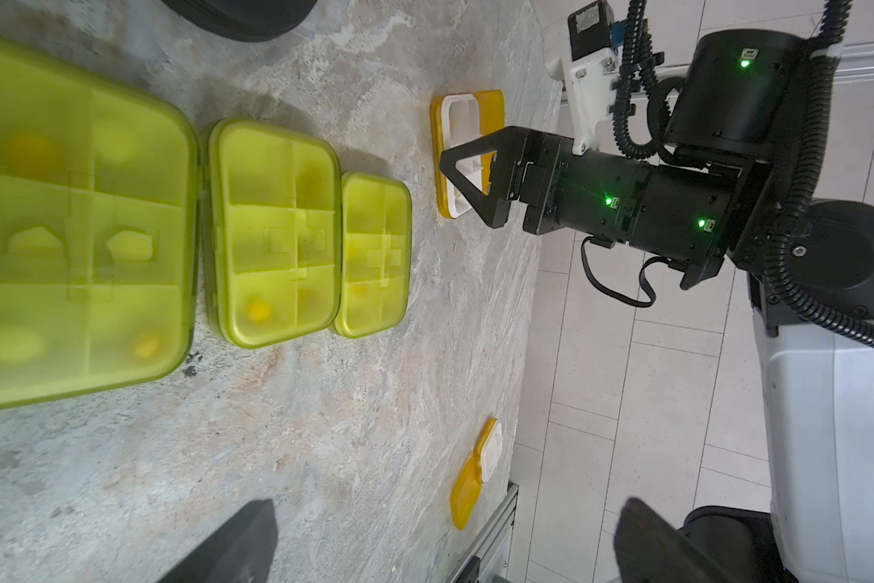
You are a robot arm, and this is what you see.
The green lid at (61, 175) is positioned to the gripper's left.
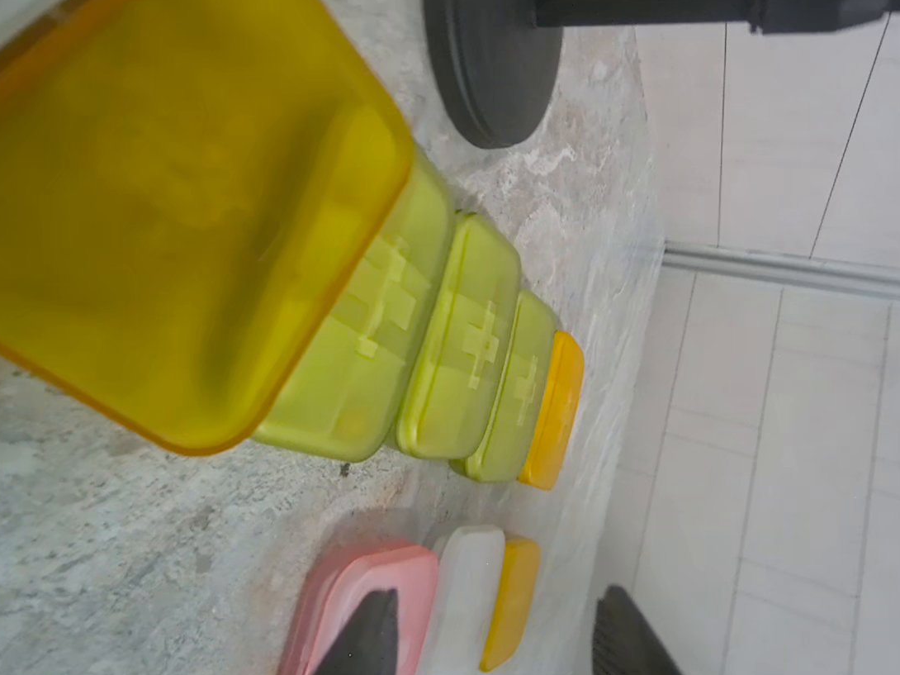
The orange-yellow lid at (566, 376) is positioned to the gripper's right.
